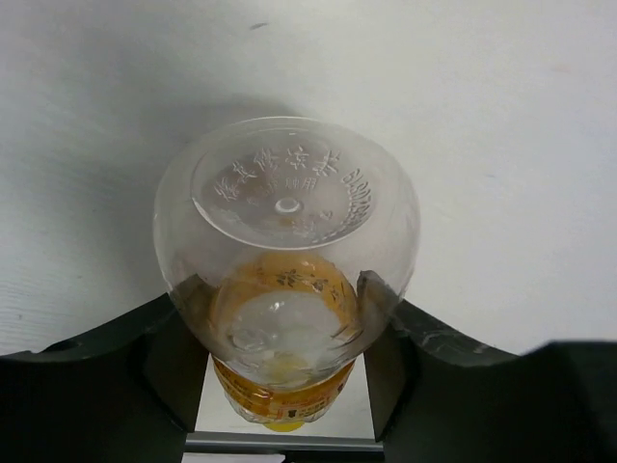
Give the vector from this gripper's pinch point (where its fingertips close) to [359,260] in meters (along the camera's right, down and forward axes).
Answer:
(0.035, -0.004, 0.042)

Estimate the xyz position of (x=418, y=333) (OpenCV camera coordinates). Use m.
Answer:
(0.026, 0.022, 0.084)

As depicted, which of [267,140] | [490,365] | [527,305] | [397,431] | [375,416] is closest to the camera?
[490,365]

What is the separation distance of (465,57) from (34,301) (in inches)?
8.00

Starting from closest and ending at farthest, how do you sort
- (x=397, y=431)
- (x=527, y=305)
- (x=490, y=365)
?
(x=490, y=365)
(x=397, y=431)
(x=527, y=305)

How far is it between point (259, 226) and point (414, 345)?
81 mm

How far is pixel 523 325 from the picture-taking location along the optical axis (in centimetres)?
29.1

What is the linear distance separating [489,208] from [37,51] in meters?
0.202

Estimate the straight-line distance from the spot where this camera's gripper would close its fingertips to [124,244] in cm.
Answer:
6.9

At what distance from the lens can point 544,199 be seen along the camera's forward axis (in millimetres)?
207

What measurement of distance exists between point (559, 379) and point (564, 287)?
289 mm

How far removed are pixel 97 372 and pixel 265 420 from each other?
7.4 cm

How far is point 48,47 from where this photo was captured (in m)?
0.108

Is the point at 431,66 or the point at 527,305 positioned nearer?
the point at 431,66

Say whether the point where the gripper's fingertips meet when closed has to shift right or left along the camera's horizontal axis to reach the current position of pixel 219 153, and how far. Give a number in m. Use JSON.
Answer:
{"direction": "left", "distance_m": 0.025}

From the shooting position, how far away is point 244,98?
132mm

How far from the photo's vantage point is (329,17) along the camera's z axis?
0.123 m

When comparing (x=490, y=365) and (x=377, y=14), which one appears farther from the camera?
(x=377, y=14)

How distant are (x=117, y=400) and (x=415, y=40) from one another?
0.141 m

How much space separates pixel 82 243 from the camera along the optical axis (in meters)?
0.150

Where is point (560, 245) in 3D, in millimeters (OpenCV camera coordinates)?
(165, 7, 238)

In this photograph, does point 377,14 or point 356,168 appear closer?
point 377,14

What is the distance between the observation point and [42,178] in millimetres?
131

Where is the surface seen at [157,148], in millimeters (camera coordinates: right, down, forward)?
(-51, -31, 135)

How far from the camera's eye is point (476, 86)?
0.500 ft

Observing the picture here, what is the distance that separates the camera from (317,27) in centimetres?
12.4

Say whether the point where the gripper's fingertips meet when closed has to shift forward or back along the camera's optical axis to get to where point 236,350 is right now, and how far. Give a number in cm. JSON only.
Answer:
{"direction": "back", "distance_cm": 4.8}
